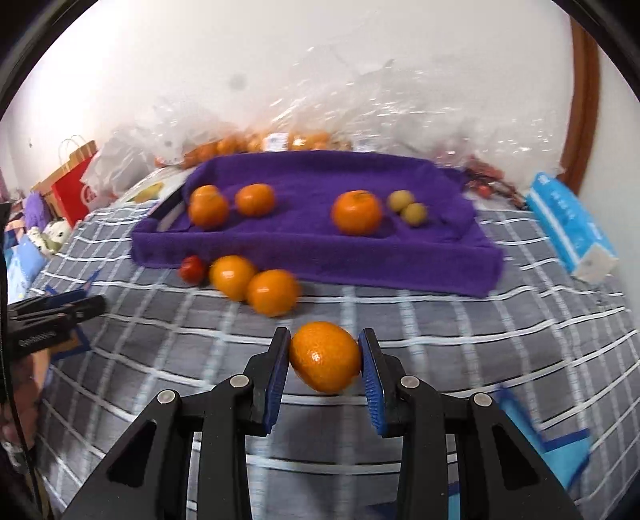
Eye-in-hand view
What is the depth value of the grey blanket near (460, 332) in metres?
0.150
Give me the direct distance from the purple towel near (312, 236) to the grey blanket. I need it in metres.
0.125
To pick up the orange mandarin, how wide is it across in metres?
0.034
Which is further into the scene, the orange mandarin or the red tomato?
red tomato
